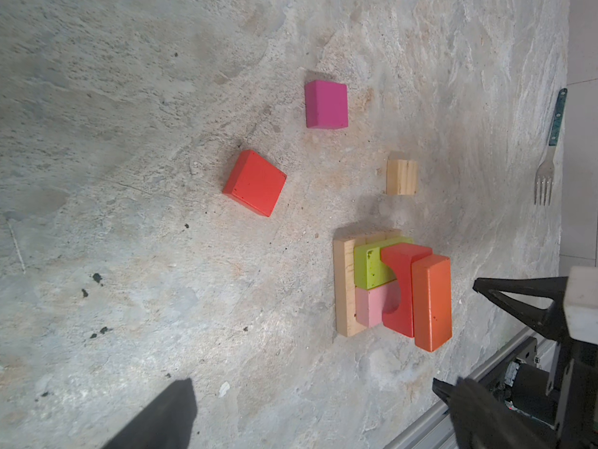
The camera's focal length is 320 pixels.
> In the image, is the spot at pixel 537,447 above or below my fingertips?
In the image, the spot at pixel 537,447 is below the fingertips.
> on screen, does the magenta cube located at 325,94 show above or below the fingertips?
The magenta cube located at 325,94 appears above the fingertips in the frame.
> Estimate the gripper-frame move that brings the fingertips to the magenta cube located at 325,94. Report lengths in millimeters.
The hand-frame displacement from the fingertips to the magenta cube located at 325,94 is 4 mm right, 55 mm up and 182 mm forward.
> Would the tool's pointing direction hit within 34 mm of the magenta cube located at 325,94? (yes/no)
no
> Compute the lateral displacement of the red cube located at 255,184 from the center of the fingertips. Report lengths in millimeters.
41 mm left or so.
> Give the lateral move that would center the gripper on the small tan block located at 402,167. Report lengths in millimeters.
Roughly 76 mm right for the small tan block located at 402,167.
